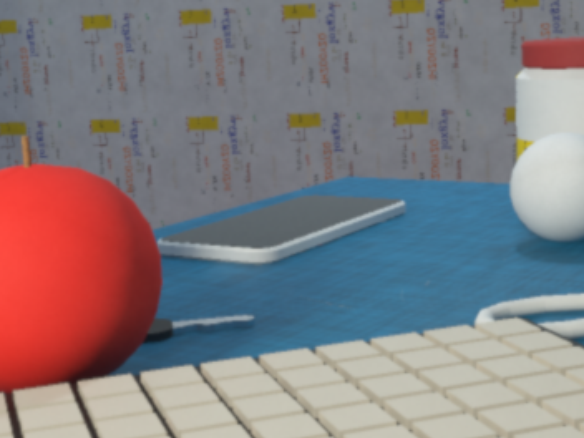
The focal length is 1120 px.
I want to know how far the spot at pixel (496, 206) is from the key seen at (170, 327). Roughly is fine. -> 31 cm
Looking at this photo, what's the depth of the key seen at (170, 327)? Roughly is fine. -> 44 cm
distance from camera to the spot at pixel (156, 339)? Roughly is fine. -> 44 cm
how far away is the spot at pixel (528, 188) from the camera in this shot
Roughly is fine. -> 56 cm
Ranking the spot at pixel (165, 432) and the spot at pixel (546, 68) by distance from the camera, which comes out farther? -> the spot at pixel (546, 68)
